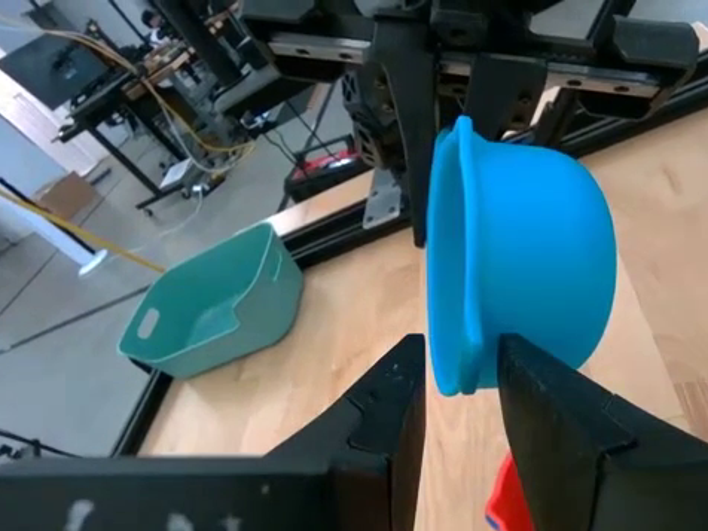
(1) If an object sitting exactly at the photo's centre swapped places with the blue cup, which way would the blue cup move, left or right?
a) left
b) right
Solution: a
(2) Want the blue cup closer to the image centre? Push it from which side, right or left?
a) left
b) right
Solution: b
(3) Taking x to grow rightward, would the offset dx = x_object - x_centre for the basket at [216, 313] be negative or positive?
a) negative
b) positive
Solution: a
